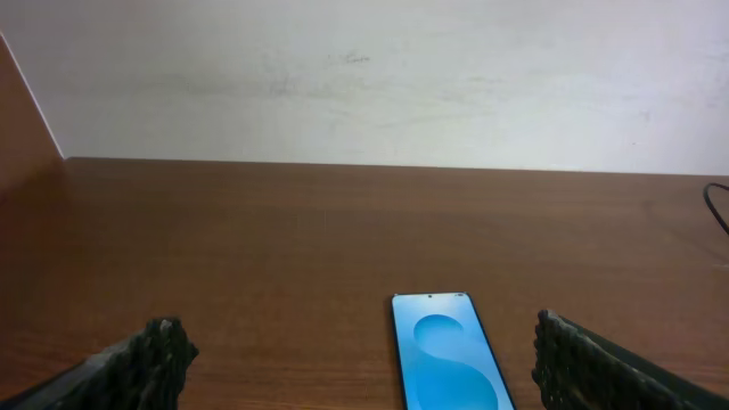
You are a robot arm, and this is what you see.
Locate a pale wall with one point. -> [376, 79]
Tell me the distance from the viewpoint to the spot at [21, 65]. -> 587 mm, roughly.
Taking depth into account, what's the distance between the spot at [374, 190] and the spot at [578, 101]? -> Best guess: 338 mm.
